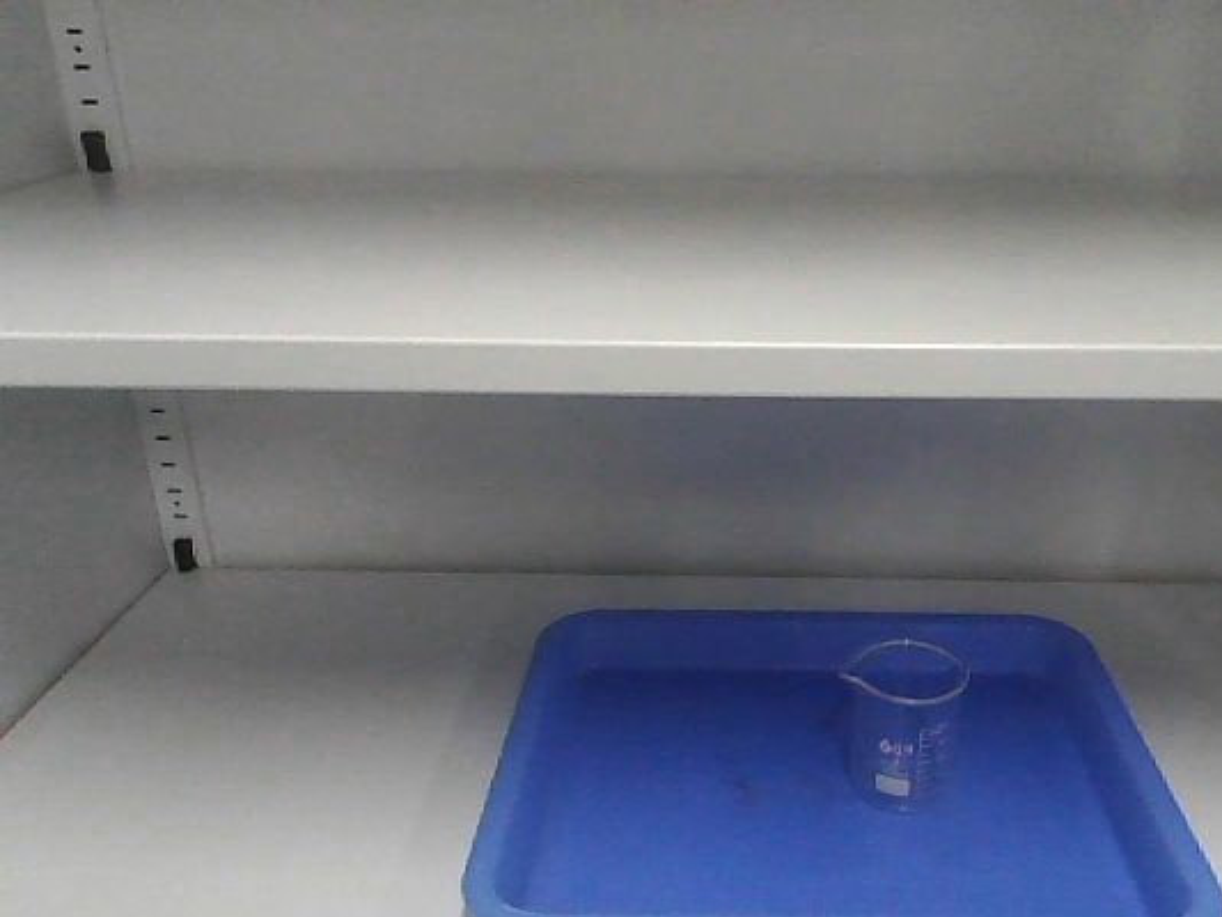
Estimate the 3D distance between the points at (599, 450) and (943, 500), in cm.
24.4
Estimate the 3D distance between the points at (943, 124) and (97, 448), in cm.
56.9
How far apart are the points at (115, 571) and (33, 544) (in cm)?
8.9
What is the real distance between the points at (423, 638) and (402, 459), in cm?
13.7
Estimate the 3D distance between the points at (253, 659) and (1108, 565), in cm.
58.8
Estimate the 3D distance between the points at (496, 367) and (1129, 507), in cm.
55.1
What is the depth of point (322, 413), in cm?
78.0
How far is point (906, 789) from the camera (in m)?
0.570
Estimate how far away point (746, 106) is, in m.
0.689
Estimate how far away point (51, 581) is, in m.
0.671
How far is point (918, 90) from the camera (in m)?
0.683
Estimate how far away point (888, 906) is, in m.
0.525
